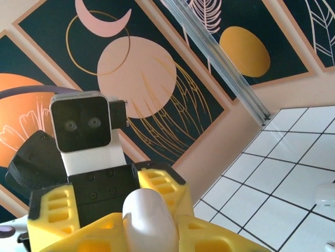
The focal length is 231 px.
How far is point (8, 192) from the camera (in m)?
0.66
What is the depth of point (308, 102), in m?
0.65
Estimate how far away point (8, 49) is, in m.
0.63
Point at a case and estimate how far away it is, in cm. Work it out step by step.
Location: (148, 231)
Opposite edges: (126, 238), (177, 231)
Size in pixels = √((177 - 126)² + (238 - 231)²) = 51 px
True size ≈ 1.6 cm
Distance = focal length × true size / size in pixels = 231 × 1.6 / 51 = 7.2 cm
